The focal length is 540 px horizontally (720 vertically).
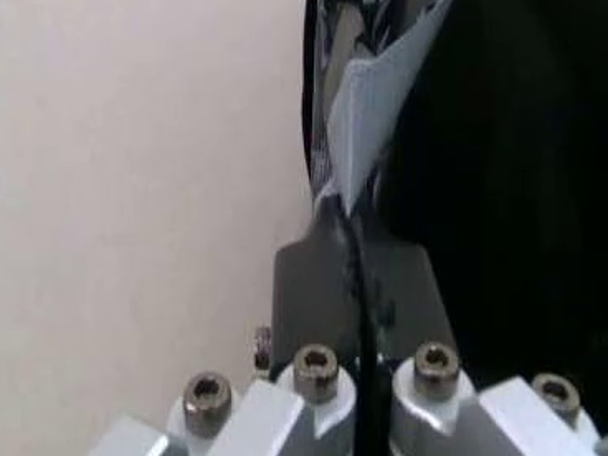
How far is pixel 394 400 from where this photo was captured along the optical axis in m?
0.089

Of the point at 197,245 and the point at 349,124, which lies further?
the point at 197,245

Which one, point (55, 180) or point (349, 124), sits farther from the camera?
point (55, 180)

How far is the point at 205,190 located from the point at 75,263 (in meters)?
0.080

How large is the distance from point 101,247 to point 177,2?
0.379 feet

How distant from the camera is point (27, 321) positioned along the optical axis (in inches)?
11.40

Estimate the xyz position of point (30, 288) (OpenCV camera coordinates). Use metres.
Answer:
(-0.150, 0.025, 0.290)

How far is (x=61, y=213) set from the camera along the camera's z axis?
0.294 metres

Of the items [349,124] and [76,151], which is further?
[76,151]

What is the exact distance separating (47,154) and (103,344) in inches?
3.37

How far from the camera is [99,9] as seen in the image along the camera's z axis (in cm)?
29.8

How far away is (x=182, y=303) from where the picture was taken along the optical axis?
1.045 ft

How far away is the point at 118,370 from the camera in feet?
1.007

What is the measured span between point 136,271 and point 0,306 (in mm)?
72

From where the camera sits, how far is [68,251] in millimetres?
296

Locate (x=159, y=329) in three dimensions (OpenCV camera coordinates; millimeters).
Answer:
(-85, 45, 314)

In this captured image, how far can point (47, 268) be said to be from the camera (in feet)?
0.960

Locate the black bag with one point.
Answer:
(595, 161)
